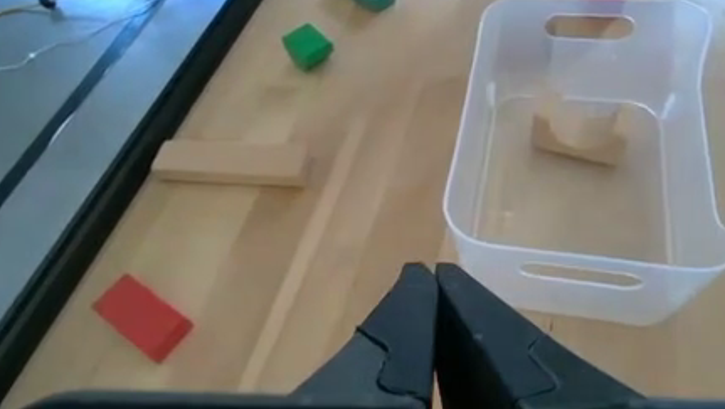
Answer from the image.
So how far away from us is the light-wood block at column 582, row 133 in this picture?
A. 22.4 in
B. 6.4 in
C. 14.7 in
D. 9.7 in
C
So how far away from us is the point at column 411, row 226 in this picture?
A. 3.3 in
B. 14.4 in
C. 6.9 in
B
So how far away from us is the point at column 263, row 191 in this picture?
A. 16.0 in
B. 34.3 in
A
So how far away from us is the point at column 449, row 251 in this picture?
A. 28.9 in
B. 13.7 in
B
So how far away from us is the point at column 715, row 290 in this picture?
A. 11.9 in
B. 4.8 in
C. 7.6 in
A
